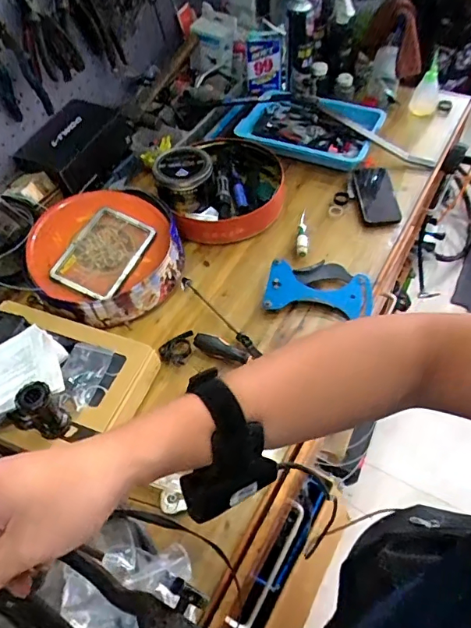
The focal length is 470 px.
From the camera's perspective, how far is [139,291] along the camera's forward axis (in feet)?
2.732

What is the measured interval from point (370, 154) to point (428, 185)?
19.6cm

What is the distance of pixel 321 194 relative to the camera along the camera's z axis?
1.087m

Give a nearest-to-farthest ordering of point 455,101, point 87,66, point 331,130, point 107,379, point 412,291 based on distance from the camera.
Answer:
point 107,379, point 87,66, point 331,130, point 455,101, point 412,291

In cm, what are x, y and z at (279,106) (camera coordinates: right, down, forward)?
(11.3, -53.2, 119.1)

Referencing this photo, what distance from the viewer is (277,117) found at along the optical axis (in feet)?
4.015

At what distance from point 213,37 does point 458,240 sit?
163.3 centimetres

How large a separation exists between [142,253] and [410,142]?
113.1 cm

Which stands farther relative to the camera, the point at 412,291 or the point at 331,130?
the point at 412,291

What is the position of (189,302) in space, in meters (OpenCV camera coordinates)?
(-0.087, -0.022, 0.889)

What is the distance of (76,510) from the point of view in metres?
0.263

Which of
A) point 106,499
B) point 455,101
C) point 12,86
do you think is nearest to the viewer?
point 106,499

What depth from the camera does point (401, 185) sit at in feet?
3.651

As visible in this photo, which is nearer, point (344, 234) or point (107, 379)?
point (107, 379)

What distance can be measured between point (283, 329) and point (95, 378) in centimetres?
33.4

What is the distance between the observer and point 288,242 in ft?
3.167

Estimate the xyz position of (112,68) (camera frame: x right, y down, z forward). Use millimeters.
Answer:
(-295, -591, 1117)

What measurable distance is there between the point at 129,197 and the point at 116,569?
0.669 metres

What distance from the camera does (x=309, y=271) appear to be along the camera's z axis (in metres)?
0.907

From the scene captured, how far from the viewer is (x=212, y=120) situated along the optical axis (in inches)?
43.23

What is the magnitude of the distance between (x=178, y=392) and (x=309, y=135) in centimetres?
75.7

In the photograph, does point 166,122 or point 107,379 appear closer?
point 107,379

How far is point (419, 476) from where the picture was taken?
1.433 m
